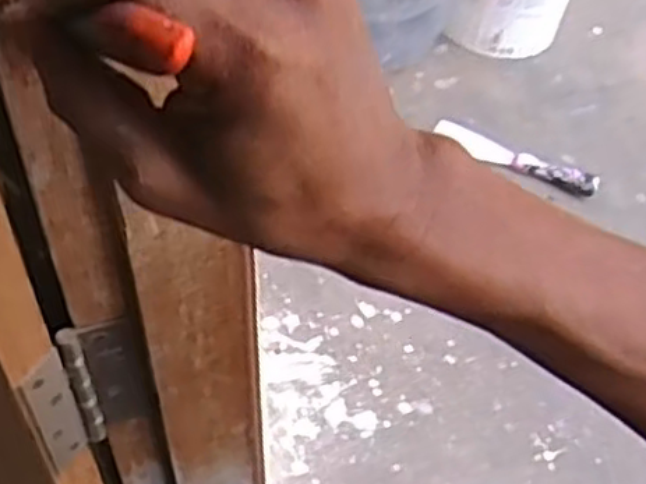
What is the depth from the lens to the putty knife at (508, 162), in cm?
109.9
